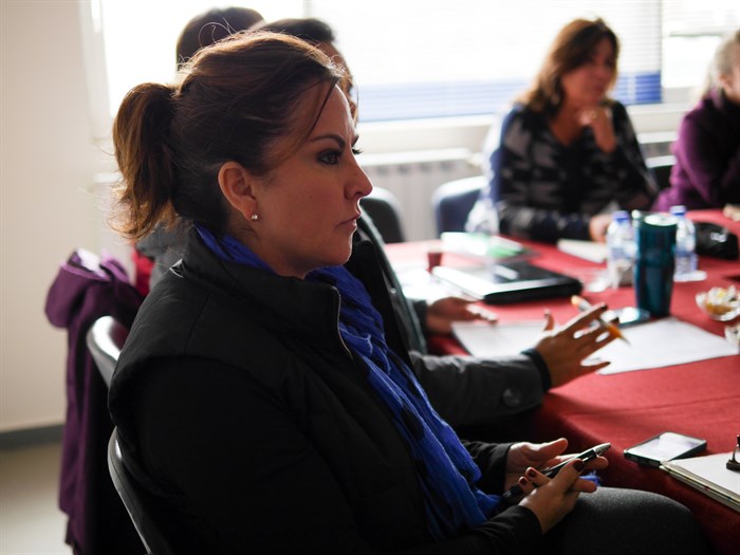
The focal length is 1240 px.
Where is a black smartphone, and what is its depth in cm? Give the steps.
Location: (664, 448)
Edges: (625, 455), (705, 442)
Size in the image = √((705 − 625)² + (455 − 442)²) = 81 px
Physical size ≈ 12.0 cm
Depth = focal length × physical size ÷ size in the image = 1240 × 12.0 ÷ 81 = 183.7 cm
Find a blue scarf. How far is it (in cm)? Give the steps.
Location: (400, 400)
Edges: (201, 226), (484, 520)
Size in the image = √((484 − 201)² + (520 − 226)²) = 408 px
Physical size ≈ 60.2 cm
Depth = focal length × physical size ÷ size in the image = 1240 × 60.2 ÷ 408 = 183.0 cm
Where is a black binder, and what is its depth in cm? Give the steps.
Location: (509, 281)
Edges: (433, 274), (581, 287)
Size in the image = √((581 − 433)² + (287 − 274)²) = 149 px
Physical size ≈ 32.3 cm
Depth = focal length × physical size ÷ size in the image = 1240 × 32.3 ÷ 149 = 268.8 cm
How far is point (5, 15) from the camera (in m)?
3.688
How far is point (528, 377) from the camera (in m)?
2.154
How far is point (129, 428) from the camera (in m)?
1.618
